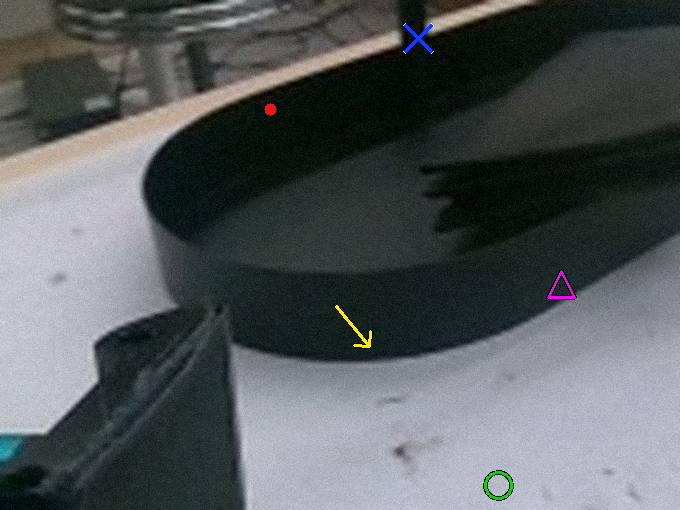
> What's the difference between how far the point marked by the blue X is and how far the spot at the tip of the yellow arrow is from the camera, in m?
It's 0.129 meters deeper.
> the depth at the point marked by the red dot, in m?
I'd say 0.391 meters.
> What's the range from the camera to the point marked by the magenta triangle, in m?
That's 0.289 meters.
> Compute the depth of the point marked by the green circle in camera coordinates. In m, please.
Around 0.229 meters.
